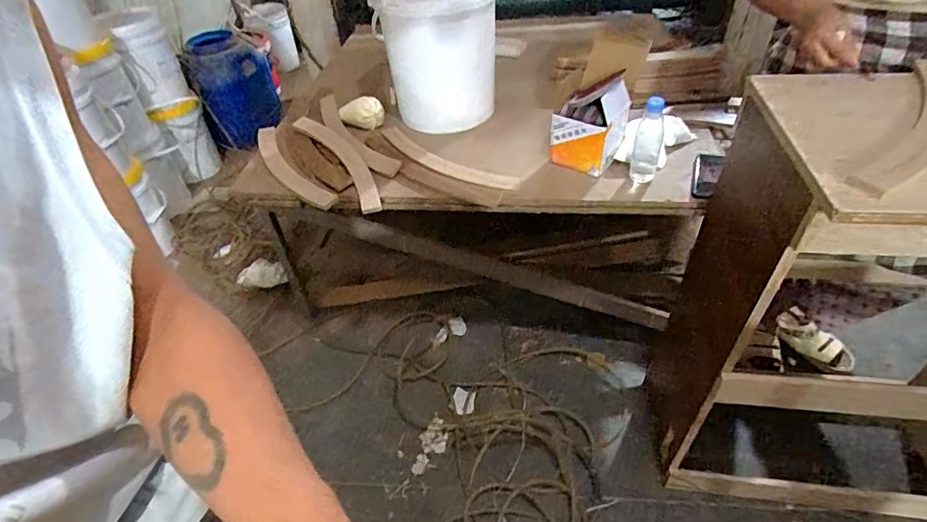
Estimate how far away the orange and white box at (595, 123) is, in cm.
111.3
